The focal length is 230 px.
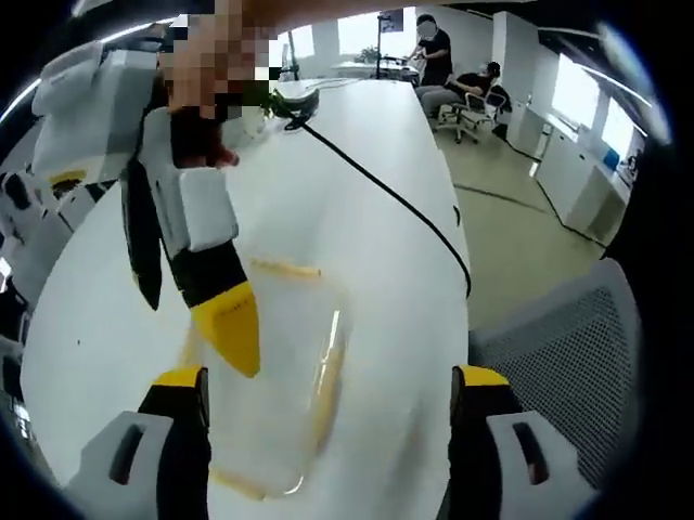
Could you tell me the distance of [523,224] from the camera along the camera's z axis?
1.465 metres

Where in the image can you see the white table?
(370, 217)

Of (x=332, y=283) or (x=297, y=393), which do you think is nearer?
(x=297, y=393)

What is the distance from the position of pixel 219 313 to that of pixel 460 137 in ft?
10.336

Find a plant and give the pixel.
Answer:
(260,99)

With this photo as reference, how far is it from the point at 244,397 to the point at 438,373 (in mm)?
197

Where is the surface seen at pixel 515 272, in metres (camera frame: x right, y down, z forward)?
(1.180, 0.070, 1.219)

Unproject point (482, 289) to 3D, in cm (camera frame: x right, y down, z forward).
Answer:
(84.5, 16.6, 118.1)

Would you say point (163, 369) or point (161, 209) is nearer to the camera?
point (161, 209)

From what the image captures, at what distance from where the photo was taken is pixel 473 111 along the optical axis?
210.2 cm

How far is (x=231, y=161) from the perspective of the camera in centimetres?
14.8

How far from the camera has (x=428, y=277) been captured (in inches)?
10.43

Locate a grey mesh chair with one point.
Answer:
(552, 347)

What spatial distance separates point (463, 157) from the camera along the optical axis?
2076 mm

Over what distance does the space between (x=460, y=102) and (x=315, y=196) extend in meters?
2.909

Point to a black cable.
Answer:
[383,186]

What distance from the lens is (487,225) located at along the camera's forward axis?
1.469 metres

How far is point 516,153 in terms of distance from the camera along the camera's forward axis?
2309 mm

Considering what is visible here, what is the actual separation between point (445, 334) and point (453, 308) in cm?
3.5

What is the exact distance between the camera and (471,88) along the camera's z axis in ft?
6.018

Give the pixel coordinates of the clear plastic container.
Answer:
[272, 367]
